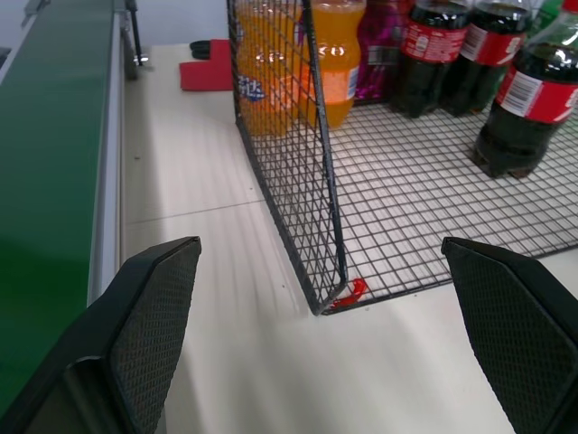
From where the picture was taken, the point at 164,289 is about 3 inches away.
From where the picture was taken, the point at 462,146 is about 15 inches away.
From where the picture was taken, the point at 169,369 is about 3 inches away.
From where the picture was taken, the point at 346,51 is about 13 inches away.
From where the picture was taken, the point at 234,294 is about 10 inches away.
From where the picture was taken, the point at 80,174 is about 8 inches away.
